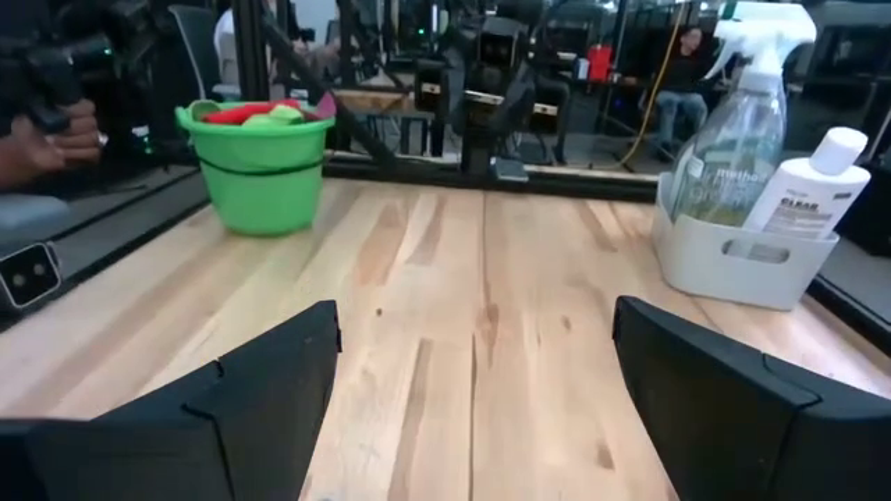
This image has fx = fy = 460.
Aligning the TCP with the green bucket at pixel (x=258, y=181) requires a shift to the left.
In the pointing direction, the distance still to close between the jaws and the green bucket at pixel (x=258, y=181) is 37.9 cm.
